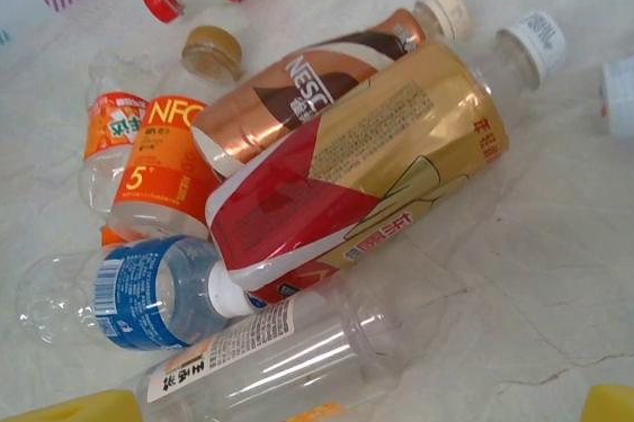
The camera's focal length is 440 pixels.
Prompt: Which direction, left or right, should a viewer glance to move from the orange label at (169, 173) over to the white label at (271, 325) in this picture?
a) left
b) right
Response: b

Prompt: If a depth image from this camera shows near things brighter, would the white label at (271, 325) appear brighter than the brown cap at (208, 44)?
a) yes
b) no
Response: a

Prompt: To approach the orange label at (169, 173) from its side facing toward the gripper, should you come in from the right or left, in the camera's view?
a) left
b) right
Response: b

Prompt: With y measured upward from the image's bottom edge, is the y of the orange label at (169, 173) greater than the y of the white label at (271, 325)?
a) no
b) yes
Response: b

